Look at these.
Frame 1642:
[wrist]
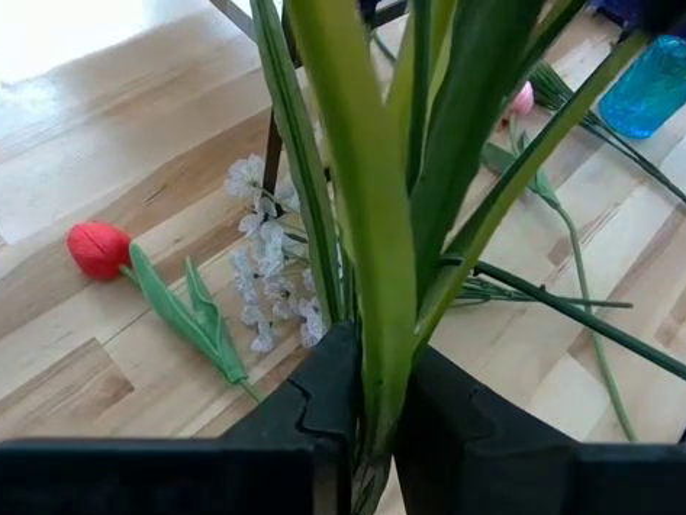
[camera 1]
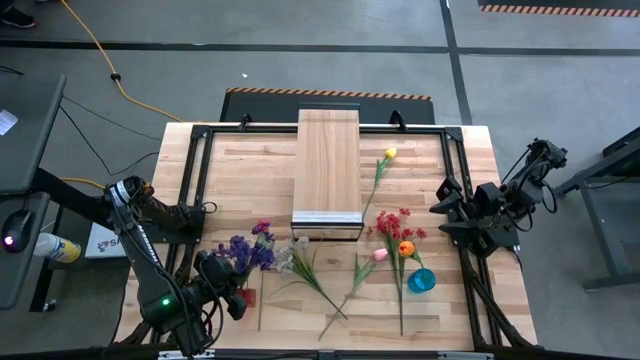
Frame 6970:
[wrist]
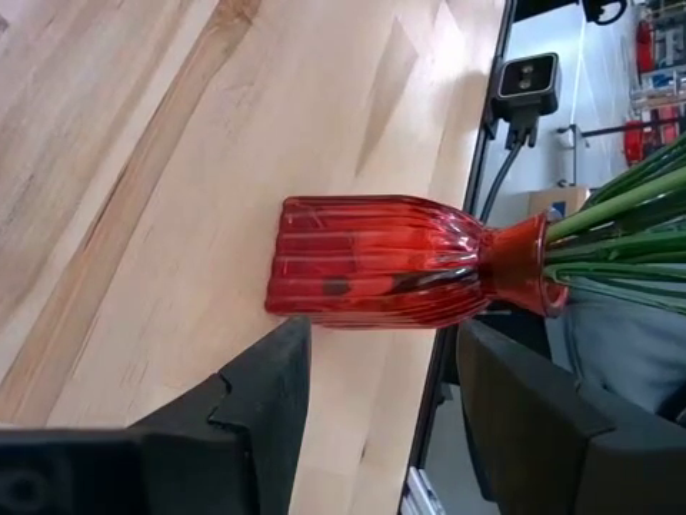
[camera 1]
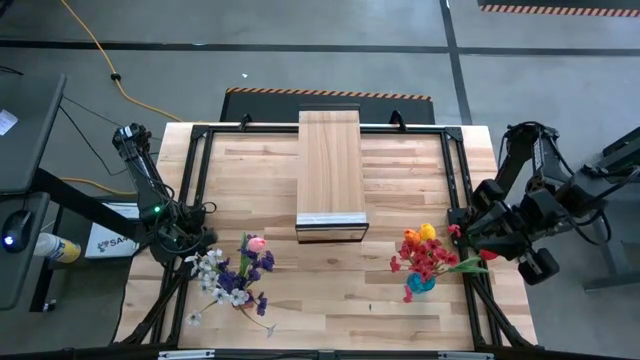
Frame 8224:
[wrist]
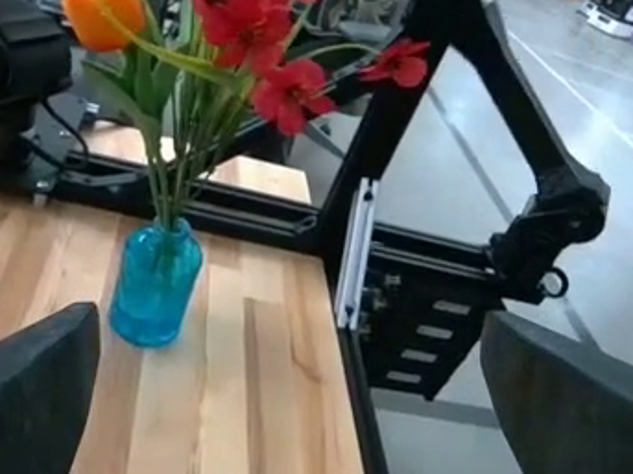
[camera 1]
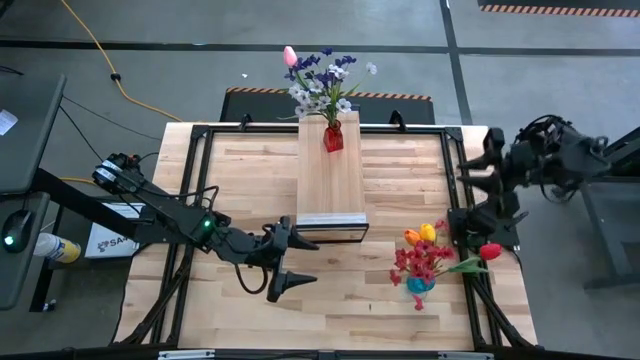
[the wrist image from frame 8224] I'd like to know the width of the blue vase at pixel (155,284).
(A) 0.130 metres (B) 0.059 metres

B

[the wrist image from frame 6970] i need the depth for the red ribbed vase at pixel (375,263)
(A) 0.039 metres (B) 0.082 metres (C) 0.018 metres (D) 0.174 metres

D

